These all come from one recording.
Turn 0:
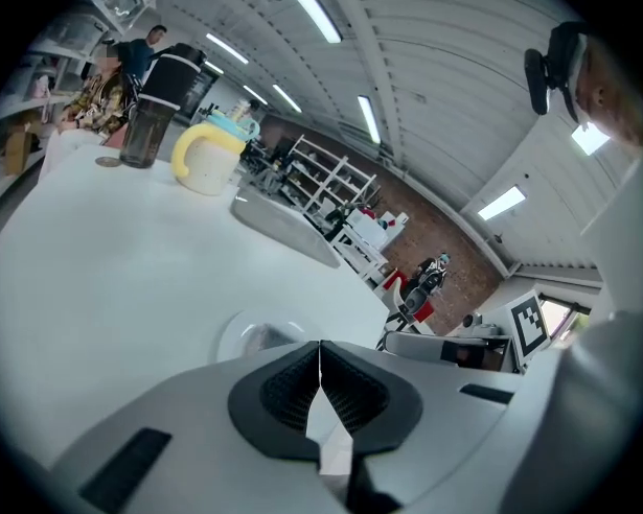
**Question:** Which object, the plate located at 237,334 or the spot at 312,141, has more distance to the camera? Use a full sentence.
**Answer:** In this photo, of the plate located at 237,334 and the spot at 312,141, the more distant one is the spot at 312,141.

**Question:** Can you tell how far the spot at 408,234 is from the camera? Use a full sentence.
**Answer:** The spot at 408,234 sits 3.55m from the camera.

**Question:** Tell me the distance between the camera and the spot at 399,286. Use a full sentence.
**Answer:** The depth of the spot at 399,286 is 1.46m.

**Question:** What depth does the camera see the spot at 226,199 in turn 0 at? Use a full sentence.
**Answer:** Seen from the camera, the spot at 226,199 in turn 0 lies at a depth of 0.35m.

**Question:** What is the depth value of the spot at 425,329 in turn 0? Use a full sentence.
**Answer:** In camera coordinates, the spot at 425,329 in turn 0 has a depth of 3.13m.

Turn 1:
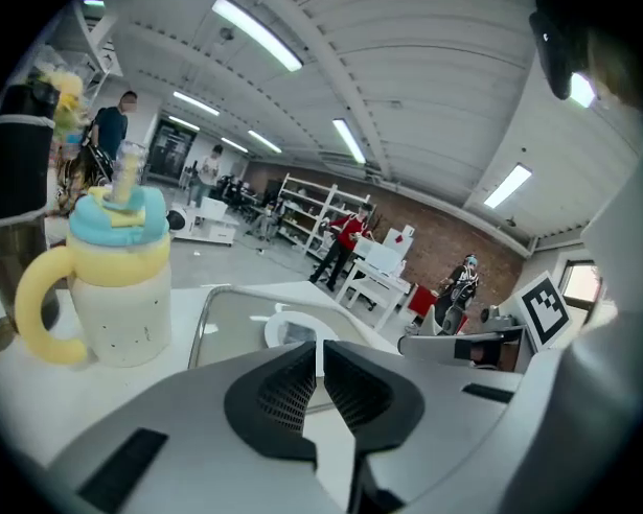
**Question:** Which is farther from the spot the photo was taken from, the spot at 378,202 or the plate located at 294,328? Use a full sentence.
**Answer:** Seen from the camera, of the spot at 378,202 and the plate located at 294,328 the further one is the spot at 378,202.

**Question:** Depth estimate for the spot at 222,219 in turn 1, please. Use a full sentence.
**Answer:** The z-distance from the camera to the spot at 222,219 in turn 1 is 2.12m.

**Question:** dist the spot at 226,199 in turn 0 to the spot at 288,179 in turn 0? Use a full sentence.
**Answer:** Measured point to point, the spot at 226,199 in turn 0 and the spot at 288,179 in turn 0 are 4.64m apart.

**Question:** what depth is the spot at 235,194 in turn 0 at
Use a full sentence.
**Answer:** From where the picture was taken, the spot at 235,194 in turn 0 is about 0.40m away.

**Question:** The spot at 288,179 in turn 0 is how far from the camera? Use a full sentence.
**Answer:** The depth of the spot at 288,179 in turn 0 is 4.38m.

